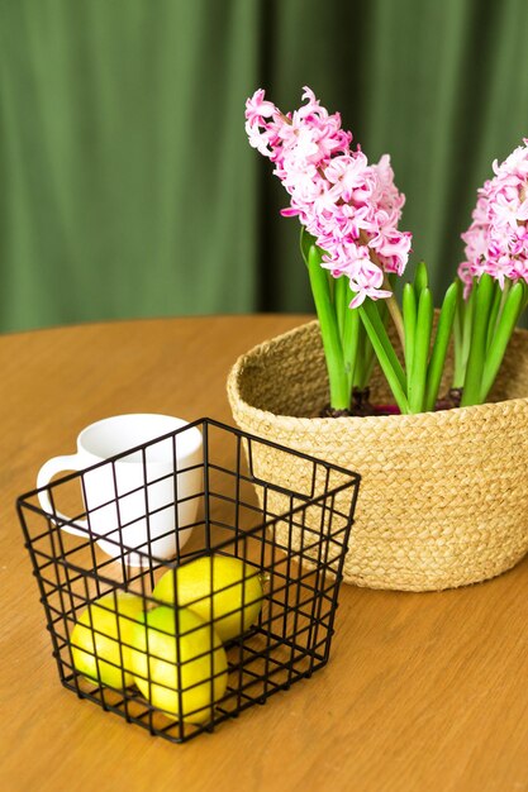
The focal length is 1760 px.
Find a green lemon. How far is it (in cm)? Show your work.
Pixel: (179, 663)
Edge pixels: (155, 607), (204, 721)
Apparent size = √((204 − 155)² + (721 − 607)²) = 124 px
Physical size ≈ 7.0 cm
Distance from the camera = focal length × physical size ÷ apparent size = 1760 × 7.0 ÷ 124 = 99.4 cm
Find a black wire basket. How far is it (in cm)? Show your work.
Pixel: (205, 588)
Edge pixels: (51, 637), (352, 520)
Apparent size = √((352 − 51)² + (637 − 520)²) = 323 px
Physical size ≈ 19.3 cm
Distance from the camera = focal length × physical size ÷ apparent size = 1760 × 19.3 ÷ 323 = 105.2 cm
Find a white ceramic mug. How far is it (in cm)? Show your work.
Pixel: (133, 485)
Edge pixels: (62, 528), (200, 443)
Apparent size = √((200 − 62)² + (528 − 443)²) = 162 px
Physical size ≈ 10.5 cm
Distance from the camera = focal length × physical size ÷ apparent size = 1760 × 10.5 ÷ 162 = 114.1 cm
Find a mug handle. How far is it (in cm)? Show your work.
Pixel: (46, 480)
Edge pixels: (56, 457), (69, 533)
Apparent size = √((69 − 56)² + (533 − 457)²) = 77 px
Physical size ≈ 5.0 cm
Distance from the camera = focal length × physical size ÷ apparent size = 1760 × 5.0 ÷ 77 = 114.3 cm
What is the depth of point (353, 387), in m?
1.25
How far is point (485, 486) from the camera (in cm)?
111.3
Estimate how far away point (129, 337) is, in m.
1.54
